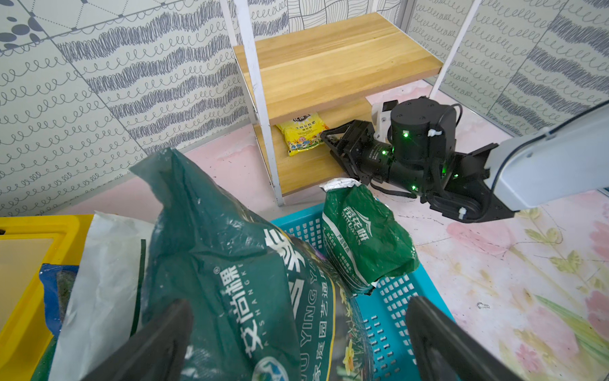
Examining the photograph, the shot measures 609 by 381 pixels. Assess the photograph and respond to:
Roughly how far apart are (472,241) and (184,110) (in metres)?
0.636

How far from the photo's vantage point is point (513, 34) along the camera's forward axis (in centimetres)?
51.3

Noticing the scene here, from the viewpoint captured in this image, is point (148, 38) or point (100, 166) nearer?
point (148, 38)

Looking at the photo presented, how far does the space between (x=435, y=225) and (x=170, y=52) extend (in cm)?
58.7

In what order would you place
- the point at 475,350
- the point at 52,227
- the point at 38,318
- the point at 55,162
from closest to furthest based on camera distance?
the point at 475,350
the point at 38,318
the point at 52,227
the point at 55,162

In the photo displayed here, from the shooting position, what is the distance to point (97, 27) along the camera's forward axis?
1.115ft

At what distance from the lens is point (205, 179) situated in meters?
0.136

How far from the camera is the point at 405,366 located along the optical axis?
0.328m

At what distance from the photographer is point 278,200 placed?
17.43 inches

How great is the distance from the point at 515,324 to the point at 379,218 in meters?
0.307

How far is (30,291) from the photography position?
221 millimetres

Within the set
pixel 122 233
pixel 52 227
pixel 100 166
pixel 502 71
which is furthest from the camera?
pixel 502 71

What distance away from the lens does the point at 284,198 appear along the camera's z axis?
0.473 m

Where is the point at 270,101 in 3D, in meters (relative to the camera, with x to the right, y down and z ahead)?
(-0.047, -0.116, 0.311)

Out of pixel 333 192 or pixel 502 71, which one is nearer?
pixel 333 192

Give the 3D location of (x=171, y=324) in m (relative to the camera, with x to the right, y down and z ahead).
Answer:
(-0.048, 0.045, 0.082)

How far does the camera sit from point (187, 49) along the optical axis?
43.4 centimetres

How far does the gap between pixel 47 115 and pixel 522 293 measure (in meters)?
0.829

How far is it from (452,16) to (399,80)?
1.540ft

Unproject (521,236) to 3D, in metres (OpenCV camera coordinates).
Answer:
(0.385, 0.076, 0.416)

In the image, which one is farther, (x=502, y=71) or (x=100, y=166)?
(x=502, y=71)

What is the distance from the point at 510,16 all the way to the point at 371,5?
306 millimetres

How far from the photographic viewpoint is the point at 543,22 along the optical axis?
46.3 cm
